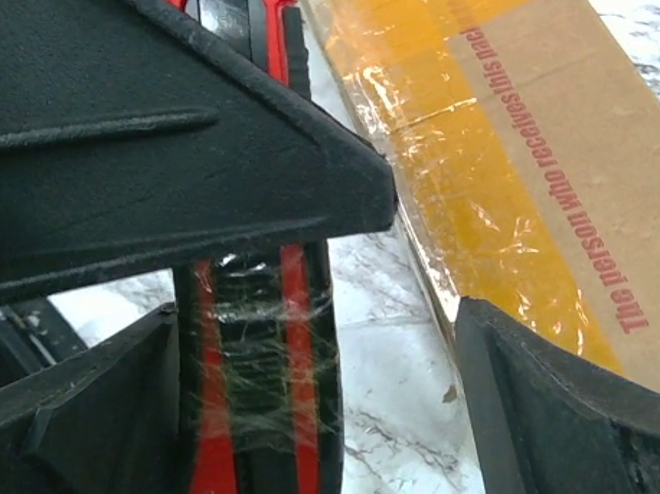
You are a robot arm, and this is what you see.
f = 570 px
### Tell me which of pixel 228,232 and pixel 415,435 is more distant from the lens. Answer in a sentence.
It's pixel 415,435.

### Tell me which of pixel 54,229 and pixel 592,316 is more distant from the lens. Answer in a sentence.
It's pixel 592,316.

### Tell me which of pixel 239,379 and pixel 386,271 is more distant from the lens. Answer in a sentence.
It's pixel 386,271.

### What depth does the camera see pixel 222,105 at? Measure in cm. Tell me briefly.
9.3 cm or so.

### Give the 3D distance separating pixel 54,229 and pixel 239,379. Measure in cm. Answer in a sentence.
They're about 4.3 cm apart.

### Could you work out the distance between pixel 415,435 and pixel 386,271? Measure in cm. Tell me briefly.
Estimated: 10.7 cm.

